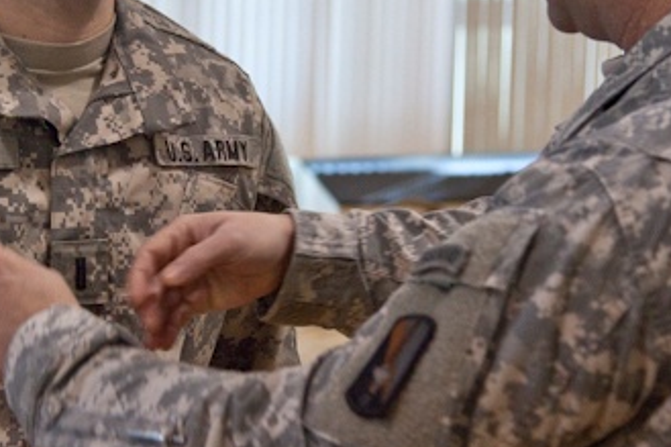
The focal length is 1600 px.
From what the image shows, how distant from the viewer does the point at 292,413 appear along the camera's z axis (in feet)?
3.63

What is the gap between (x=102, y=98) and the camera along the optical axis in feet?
5.58

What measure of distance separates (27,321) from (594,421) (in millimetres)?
453

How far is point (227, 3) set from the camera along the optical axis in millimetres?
7545

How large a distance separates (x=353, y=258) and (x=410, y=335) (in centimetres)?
47

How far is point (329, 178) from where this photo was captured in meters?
7.55

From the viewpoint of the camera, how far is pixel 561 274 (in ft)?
3.50

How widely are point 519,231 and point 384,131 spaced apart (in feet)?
22.8

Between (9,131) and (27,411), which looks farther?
(9,131)

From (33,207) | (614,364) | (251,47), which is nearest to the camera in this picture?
(614,364)

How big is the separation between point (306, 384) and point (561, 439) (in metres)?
0.18

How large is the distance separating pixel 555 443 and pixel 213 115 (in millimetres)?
809

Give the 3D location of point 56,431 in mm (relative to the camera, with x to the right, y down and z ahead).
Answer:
(-207, 154, 1182)

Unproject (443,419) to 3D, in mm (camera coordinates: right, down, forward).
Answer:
(71, 128, 1066)

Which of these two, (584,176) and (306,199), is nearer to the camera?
(584,176)

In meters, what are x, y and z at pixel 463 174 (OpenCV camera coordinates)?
(0.61, -0.24, 7.75)

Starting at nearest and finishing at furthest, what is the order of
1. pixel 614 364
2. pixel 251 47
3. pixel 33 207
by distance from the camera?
1. pixel 614 364
2. pixel 33 207
3. pixel 251 47

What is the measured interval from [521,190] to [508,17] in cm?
728

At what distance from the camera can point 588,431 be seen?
1.10 metres

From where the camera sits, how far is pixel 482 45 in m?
8.28

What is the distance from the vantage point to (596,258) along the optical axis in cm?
107

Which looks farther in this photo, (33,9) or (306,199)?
(306,199)

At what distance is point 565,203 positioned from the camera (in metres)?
1.09
